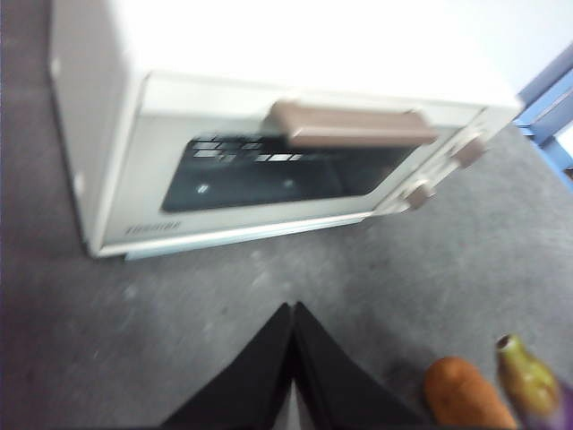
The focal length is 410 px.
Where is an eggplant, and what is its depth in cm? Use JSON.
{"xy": [540, 398], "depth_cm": 29.6}
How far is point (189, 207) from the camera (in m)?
0.314
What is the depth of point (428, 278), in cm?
51.2
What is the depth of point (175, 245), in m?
0.342
